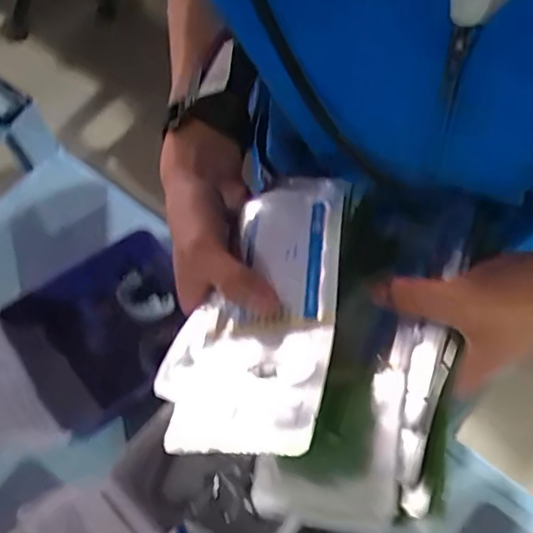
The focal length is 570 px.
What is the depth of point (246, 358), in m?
0.337
